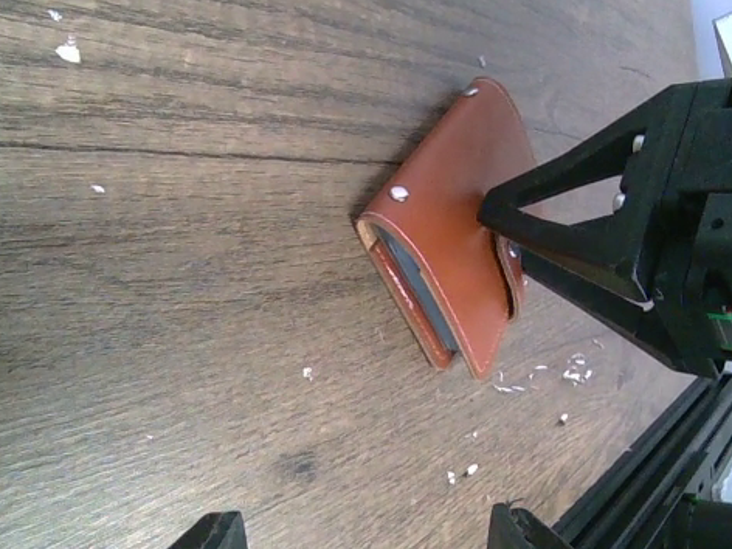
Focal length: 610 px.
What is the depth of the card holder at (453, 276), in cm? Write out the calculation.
True size ≈ 10.0 cm
Edges: (430, 362), (452, 107)
Apparent size = √((452 − 430)² + (362 − 107)²) = 256 px
Depth = focal length × true size ÷ apparent size = 610 × 10.0 ÷ 256 = 23.8 cm
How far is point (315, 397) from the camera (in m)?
0.185
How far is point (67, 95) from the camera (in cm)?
13.4
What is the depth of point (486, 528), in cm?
25.5
